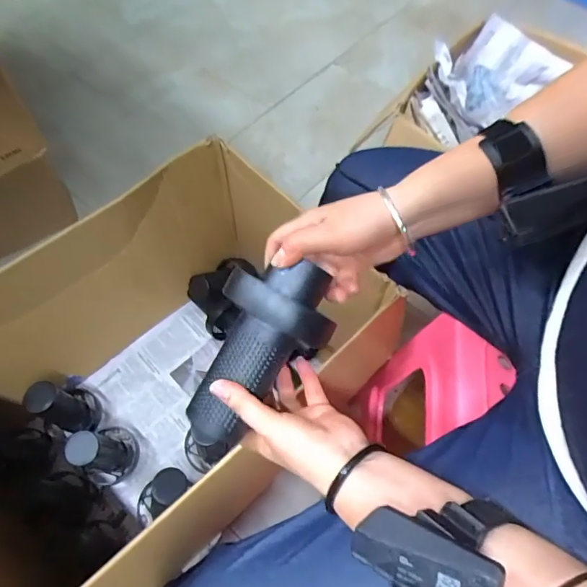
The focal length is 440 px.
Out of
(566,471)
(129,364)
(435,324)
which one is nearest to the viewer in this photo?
(566,471)

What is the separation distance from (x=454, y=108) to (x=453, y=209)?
1.727ft

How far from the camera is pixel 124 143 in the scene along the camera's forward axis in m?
1.492

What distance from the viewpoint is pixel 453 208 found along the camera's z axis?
0.338 meters

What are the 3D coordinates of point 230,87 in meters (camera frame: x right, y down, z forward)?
(-0.203, -0.663, 1.421)

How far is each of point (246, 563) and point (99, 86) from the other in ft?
4.936

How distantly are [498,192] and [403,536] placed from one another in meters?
0.244

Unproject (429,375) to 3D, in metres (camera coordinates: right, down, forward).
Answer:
(0.162, 0.097, 0.525)

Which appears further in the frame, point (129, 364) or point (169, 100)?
point (169, 100)

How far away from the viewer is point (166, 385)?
91.9 cm

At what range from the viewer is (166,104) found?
1.467 metres

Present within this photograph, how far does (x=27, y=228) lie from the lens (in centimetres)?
104.6

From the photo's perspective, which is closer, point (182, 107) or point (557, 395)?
point (557, 395)

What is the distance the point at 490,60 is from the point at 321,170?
1.647ft

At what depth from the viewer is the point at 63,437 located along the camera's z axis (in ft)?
2.762

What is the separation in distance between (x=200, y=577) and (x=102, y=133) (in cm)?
146.4

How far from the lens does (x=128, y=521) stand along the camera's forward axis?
78.8 centimetres

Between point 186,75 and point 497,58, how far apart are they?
94.0cm

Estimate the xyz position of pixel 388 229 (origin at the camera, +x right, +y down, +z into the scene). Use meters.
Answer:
(0.074, -0.049, 0.342)

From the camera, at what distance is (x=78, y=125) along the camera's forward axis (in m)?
1.434

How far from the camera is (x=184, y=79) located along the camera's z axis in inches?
55.56

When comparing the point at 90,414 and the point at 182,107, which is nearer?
the point at 90,414

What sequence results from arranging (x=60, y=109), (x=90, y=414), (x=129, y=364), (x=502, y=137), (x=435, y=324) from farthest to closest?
1. (x=60, y=109)
2. (x=129, y=364)
3. (x=90, y=414)
4. (x=435, y=324)
5. (x=502, y=137)
